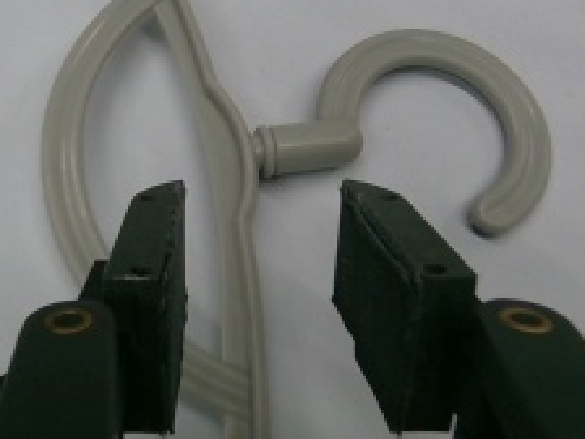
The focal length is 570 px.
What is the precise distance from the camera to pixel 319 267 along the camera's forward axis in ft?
0.470

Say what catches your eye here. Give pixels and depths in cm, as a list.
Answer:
- top bar (238, 273): 13.7 cm

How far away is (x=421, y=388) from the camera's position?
0.080 meters

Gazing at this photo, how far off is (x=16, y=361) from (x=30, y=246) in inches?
3.27

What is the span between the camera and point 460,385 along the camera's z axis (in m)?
0.079

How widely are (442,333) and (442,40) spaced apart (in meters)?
0.113

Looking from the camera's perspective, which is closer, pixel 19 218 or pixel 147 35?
pixel 19 218

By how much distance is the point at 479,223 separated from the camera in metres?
0.151

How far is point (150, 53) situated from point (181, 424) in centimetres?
10.0

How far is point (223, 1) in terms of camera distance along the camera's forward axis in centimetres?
16.7

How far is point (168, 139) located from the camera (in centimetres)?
14.9

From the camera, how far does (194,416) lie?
12.7cm

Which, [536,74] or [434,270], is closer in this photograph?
[434,270]

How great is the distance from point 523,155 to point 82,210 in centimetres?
11.7

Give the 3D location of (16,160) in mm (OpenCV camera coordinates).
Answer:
(-73, -15, 142)

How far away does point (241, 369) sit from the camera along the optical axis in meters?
0.130

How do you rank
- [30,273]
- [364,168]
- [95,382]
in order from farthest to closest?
[364,168], [30,273], [95,382]

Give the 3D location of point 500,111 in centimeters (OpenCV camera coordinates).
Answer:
(5.7, -3.0, 16.5)
